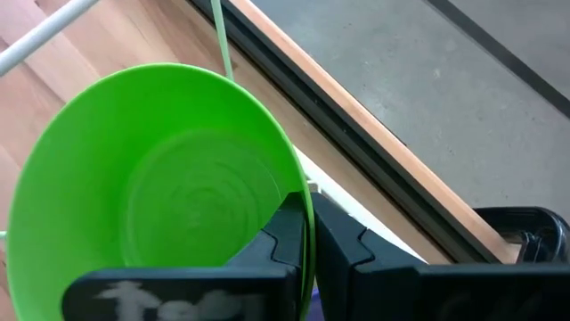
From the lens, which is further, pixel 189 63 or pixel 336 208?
pixel 189 63

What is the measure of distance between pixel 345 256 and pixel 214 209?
0.281 ft

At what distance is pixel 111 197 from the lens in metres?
0.136

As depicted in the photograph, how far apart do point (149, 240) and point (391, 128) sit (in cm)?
113.1

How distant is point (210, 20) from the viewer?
248mm

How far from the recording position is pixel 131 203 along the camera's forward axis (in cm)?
14.1

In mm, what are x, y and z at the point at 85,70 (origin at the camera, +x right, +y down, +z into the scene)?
(-160, -72, 233)

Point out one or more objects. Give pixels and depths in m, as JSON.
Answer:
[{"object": "top green bowl", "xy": [169, 196], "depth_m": 0.139}]

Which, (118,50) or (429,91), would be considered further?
(429,91)

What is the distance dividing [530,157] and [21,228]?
1.504 m

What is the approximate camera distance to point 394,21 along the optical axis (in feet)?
4.159

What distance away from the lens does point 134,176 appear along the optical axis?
0.460 feet

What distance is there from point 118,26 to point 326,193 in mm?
222

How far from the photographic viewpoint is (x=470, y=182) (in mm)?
1108

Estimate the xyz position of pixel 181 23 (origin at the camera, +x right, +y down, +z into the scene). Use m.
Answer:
(-0.087, -0.116, 0.246)

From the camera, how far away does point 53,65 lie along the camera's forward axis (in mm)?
233

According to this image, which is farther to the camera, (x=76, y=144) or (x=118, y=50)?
(x=118, y=50)

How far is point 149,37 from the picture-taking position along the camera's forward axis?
0.242 metres
